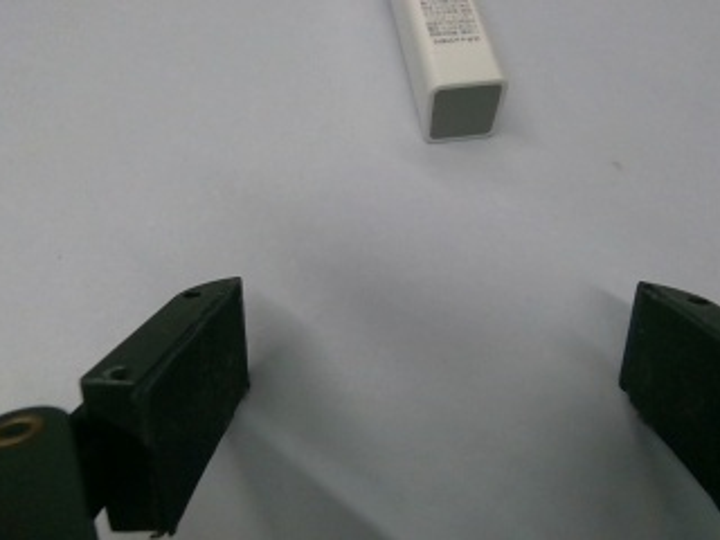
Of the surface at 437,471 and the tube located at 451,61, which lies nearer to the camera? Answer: The surface at 437,471.
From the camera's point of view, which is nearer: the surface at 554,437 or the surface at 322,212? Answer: The surface at 554,437.
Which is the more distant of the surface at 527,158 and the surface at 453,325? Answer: The surface at 527,158.
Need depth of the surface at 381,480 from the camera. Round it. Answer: 0.09 m.
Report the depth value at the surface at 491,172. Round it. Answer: 0.13 m.
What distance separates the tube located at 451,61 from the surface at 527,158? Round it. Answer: 0.03 m.
